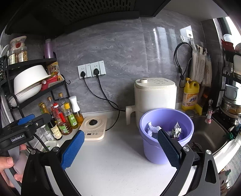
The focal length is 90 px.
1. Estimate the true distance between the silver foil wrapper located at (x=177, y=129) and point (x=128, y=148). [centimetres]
Approx. 23.4 cm
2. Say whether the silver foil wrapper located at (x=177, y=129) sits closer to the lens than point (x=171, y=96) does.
Yep
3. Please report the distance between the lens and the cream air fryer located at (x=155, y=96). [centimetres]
Approx. 35.8 cm
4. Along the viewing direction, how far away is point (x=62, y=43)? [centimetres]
Approx. 43.8 cm
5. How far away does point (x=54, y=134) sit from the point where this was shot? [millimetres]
Approx. 439 mm
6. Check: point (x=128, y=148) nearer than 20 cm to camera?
Nope
